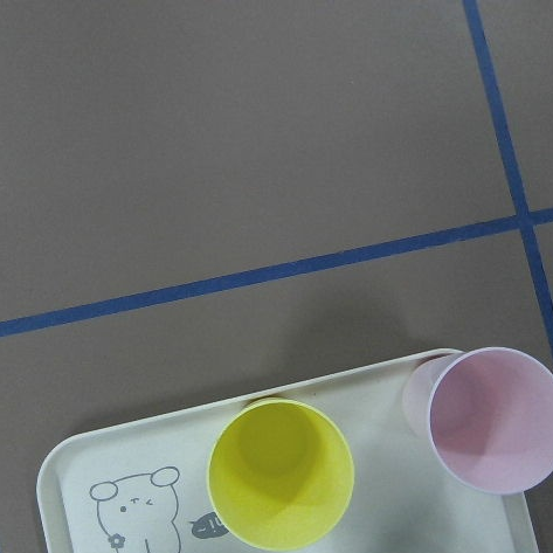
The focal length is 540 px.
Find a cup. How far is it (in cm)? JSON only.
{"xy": [489, 408], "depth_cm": 35.4}
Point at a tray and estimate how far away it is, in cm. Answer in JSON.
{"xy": [121, 490], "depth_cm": 35.9}
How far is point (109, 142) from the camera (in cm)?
38.0
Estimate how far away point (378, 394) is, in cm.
36.9
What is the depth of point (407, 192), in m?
0.381
